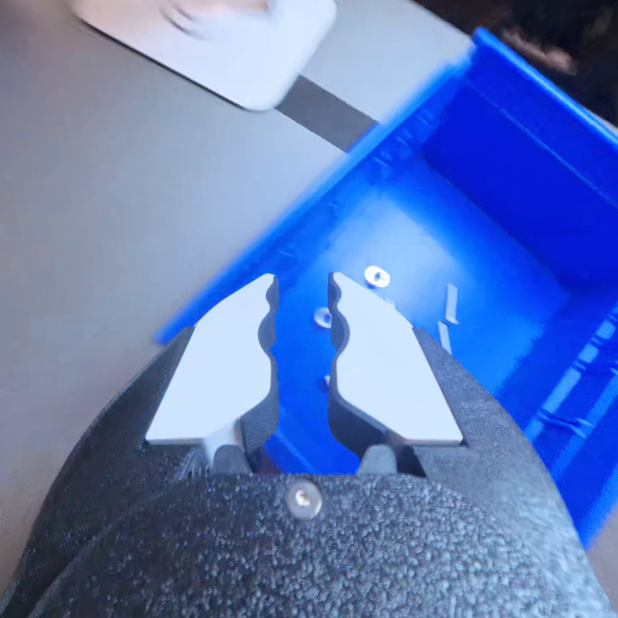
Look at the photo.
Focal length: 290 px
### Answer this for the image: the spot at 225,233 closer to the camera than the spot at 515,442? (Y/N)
N.

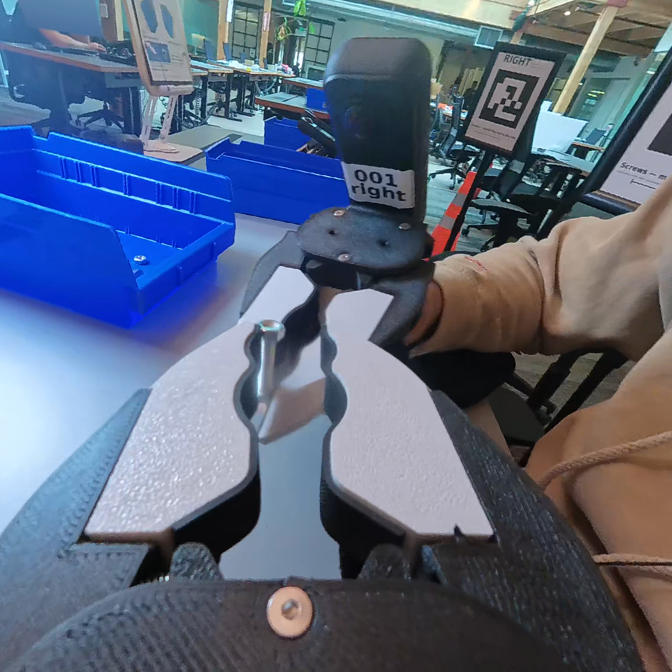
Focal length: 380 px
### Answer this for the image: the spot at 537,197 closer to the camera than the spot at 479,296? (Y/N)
N.

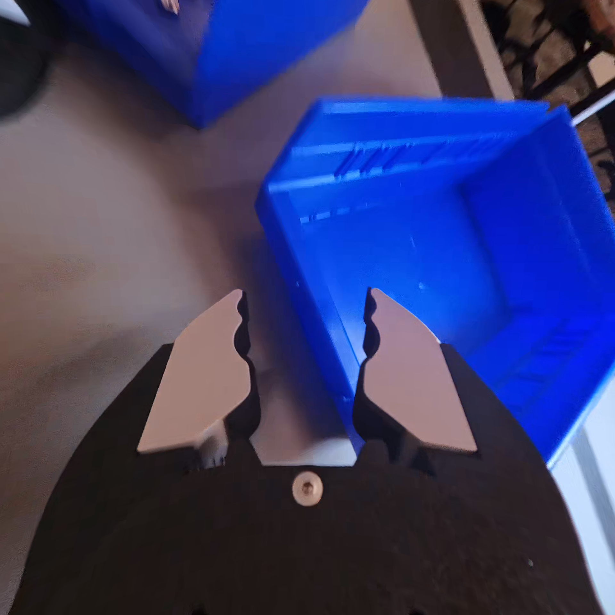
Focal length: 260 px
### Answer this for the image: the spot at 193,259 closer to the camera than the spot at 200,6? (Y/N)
Y.

